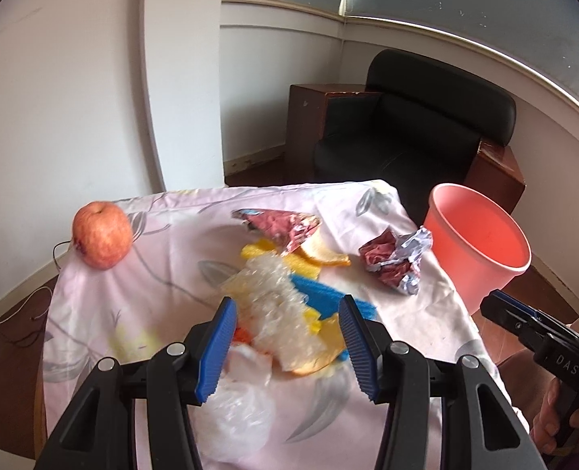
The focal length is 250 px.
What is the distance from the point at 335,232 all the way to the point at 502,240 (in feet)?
1.209

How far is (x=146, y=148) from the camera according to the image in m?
0.829

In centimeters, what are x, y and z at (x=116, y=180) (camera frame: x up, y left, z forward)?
(22.2, 69.1, 80.4)

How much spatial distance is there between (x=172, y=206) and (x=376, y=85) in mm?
1223

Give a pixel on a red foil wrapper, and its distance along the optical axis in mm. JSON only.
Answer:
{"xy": [279, 225], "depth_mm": 263}

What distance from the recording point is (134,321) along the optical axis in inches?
8.15

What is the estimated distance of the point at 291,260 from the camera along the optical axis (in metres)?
0.256

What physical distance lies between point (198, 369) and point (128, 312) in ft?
0.678

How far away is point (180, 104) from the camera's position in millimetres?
730

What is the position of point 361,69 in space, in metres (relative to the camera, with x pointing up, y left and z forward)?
(1.091, -0.475, 1.325)

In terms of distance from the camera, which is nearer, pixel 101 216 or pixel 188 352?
pixel 188 352

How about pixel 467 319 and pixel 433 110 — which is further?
pixel 433 110

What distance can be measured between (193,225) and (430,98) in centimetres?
119.3

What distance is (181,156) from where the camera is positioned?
2.812ft

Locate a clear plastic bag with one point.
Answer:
[239, 409]

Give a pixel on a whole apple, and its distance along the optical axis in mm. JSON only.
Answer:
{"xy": [102, 233], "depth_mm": 220}

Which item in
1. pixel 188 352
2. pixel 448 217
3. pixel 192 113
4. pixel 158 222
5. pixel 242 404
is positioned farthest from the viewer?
pixel 192 113

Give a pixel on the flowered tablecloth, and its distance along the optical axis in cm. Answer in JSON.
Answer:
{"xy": [150, 288], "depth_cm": 24.0}

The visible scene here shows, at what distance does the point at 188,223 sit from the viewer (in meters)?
0.317

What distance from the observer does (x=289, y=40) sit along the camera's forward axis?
1.059m

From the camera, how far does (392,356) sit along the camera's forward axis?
0.070 metres

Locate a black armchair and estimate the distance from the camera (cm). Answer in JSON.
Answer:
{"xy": [412, 135], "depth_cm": 99.3}
